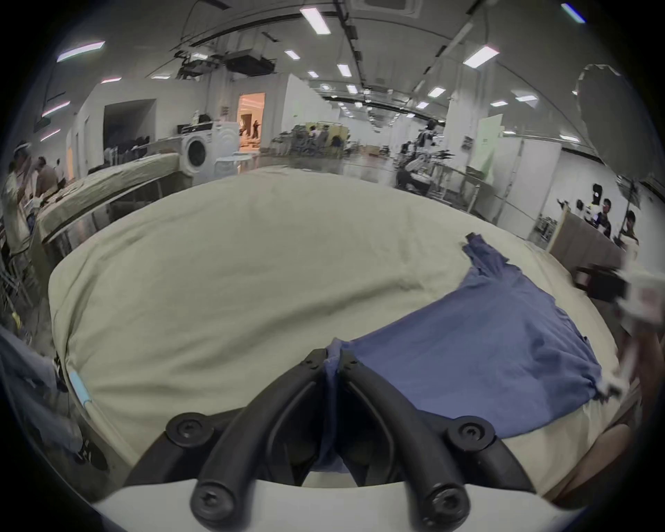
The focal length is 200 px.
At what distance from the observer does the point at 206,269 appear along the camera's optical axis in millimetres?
232

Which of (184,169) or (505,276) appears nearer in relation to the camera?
(505,276)

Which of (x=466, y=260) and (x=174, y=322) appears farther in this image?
(x=466, y=260)

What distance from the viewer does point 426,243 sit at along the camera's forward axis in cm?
41.5

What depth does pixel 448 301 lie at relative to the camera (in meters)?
0.240

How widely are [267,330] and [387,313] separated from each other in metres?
0.134

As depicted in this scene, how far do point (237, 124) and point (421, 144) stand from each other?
10.785ft

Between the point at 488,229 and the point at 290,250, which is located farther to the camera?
the point at 488,229

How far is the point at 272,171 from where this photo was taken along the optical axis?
84.8 cm

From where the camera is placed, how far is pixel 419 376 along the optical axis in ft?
0.459

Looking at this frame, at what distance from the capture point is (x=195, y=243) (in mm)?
277

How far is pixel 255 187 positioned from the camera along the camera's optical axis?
593mm

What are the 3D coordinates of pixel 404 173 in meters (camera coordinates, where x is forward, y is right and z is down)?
(3.535, 1.452, -1.903)

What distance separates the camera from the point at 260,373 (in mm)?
142

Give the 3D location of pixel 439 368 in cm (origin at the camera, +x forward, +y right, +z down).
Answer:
(14.6, 9.6, 9.2)

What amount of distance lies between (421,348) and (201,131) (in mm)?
2775

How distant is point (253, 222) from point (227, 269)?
16.3 centimetres

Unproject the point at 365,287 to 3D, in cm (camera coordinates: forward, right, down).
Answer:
(25.1, 4.2, 2.7)

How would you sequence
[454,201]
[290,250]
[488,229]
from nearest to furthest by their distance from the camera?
[290,250] < [488,229] < [454,201]

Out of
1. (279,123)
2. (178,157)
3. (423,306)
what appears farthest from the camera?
(279,123)

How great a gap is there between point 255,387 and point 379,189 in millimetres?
868

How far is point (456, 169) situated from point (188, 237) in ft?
13.632

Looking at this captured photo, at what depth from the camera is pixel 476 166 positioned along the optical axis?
2990 millimetres
